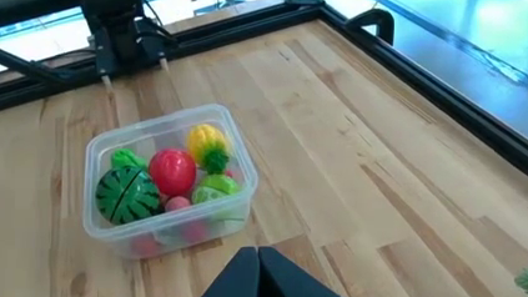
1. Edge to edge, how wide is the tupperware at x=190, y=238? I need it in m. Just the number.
0.172
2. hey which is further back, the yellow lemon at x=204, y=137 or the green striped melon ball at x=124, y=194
yellow lemon
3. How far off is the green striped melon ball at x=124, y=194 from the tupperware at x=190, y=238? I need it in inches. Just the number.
3.2
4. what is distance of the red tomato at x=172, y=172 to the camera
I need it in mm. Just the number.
433
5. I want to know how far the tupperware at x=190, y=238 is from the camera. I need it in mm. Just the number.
410
